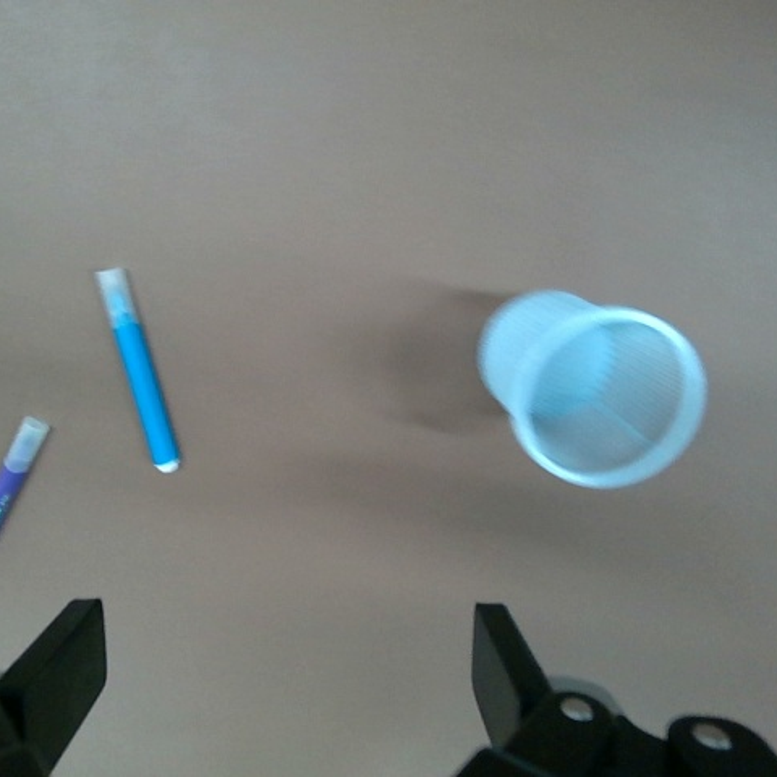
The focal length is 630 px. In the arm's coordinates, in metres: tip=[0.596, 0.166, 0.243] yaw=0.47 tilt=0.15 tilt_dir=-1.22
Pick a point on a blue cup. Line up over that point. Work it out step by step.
Blue cup: pixel (601, 387)
Spot straight below the gripper: (322, 384)
Gap right in the image ≈ 0.176 m
Gap up in the image ≈ -0.002 m
Image right, in the arm's axes = (cos(yaw), sin(yaw)) = (cos(0.47), sin(0.47)) = (0.892, 0.453)
Image up, in the arm's axes = (-sin(yaw), cos(yaw)) = (-0.453, 0.892)
Move = gap right · image right + gap up · image up = 0.176 · (0.892, 0.453) + (-0.002) · (-0.453, 0.892) = (0.158, 0.078) m
Target = tip + move = (0.596, 0.166) + (0.158, 0.078) = (0.754, 0.244) m
Distance to move = √(0.158² + 0.078²) = 0.176 m
Lined up before moving (within 0.02 m)? 0.176 ≥ 0.02, so no
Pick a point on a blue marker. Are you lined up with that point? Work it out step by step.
Blue marker: pixel (144, 384)
Spot straight below the gripper: (322, 384)
Gap right in the image ≈ -0.113 m
Gap up in the image ≈ 0.003 m
Image right, in the arm's axes = (cos(yaw), sin(yaw)) = (cos(0.47), sin(0.47)) = (0.892, 0.453)
Image up, in the arm's axes = (-sin(yaw), cos(yaw)) = (-0.453, 0.892)
Move = gap right · image right + gap up · image up = -0.113 · (0.892, 0.453) + 0.003 · (-0.453, 0.892) = (-0.102, -0.049) m
Target = tip + move = (0.596, 0.166) + (-0.102, -0.049) = (0.494, 0.117) m
Distance to move = √((-0.102)² + (-0.049)²) = 0.113 m
Lined up (within 0.02 m)? 0.113 ≥ 0.02, so no
